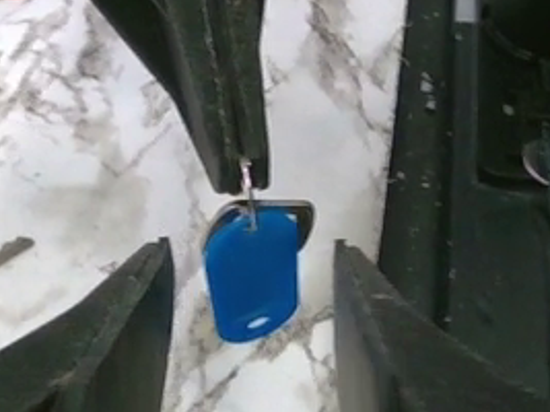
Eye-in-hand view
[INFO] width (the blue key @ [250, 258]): 2.0 cm
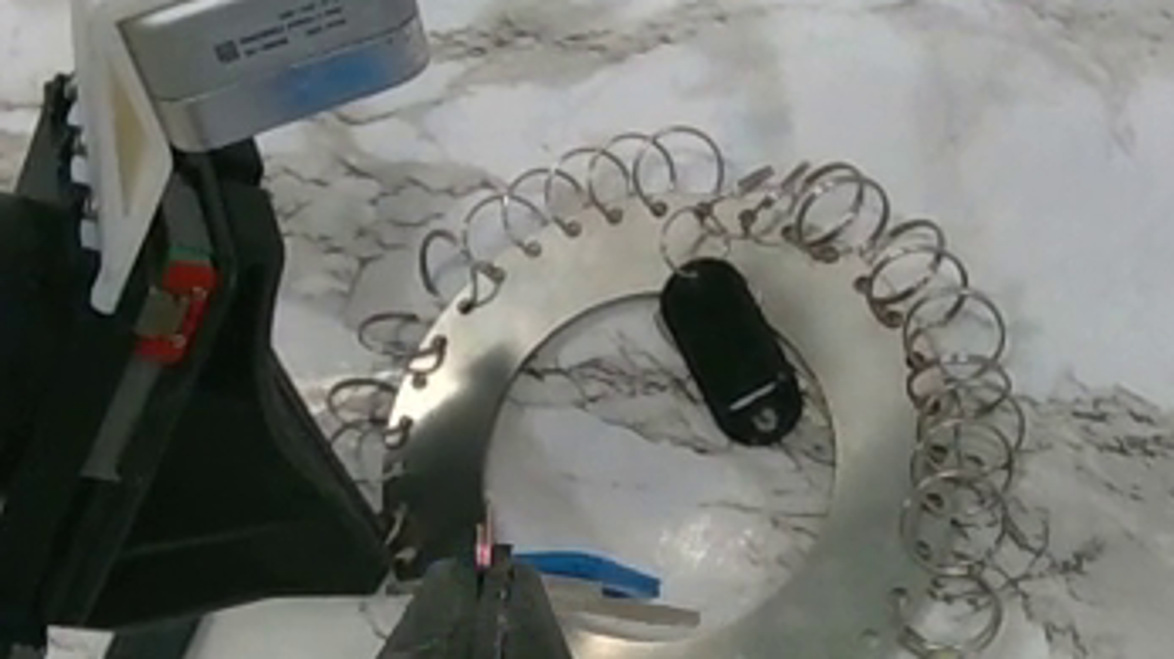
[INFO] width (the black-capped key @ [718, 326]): 2.3 cm
